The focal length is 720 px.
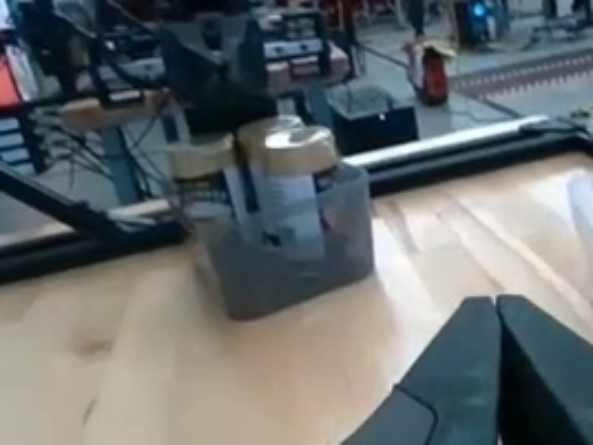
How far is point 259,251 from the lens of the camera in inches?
21.64

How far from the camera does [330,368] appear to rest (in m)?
0.467

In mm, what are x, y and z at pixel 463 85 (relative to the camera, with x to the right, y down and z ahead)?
(1051, -865, 4455)

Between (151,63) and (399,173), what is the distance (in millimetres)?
297

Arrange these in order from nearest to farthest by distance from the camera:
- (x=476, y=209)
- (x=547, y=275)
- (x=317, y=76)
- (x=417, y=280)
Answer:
(x=547, y=275)
(x=417, y=280)
(x=317, y=76)
(x=476, y=209)

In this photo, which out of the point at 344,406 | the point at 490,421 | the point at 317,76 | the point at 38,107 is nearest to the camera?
the point at 490,421

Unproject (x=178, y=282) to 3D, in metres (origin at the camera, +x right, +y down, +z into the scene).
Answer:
(-0.101, 0.052, 0.670)

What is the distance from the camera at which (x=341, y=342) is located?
49.4cm

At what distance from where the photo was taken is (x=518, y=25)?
519.4cm

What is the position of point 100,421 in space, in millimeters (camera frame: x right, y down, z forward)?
(-118, 123, 477)

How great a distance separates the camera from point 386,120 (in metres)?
2.385

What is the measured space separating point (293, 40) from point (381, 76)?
4082 millimetres

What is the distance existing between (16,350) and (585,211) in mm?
444

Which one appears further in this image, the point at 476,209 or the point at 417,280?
the point at 476,209

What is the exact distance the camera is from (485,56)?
4963mm

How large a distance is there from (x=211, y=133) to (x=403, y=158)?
27.5 centimetres

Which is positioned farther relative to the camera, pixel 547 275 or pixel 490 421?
pixel 547 275

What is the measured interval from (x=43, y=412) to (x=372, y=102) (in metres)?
2.134

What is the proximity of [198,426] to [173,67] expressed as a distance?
0.863 ft

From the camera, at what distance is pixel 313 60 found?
0.601 metres

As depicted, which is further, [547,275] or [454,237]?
[454,237]

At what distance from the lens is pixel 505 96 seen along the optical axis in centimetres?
404.2

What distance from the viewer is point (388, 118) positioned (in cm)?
238.7
